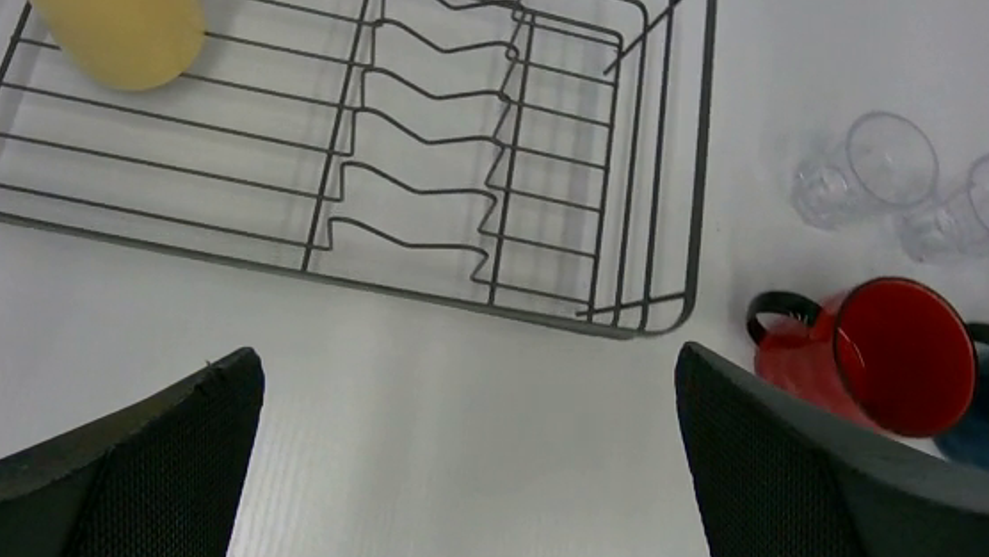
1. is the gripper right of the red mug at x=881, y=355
no
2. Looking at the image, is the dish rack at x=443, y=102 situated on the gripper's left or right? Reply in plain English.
Looks like left.
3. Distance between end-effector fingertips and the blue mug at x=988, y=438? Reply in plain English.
I estimate 41.4 cm.
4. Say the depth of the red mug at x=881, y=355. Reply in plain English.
It's roughly 43.1 cm from the lens.
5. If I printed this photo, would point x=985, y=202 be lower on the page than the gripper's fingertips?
No.
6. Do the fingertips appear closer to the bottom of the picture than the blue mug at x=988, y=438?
No.
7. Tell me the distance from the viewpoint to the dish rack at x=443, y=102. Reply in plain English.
Its depth is about 45.4 cm.
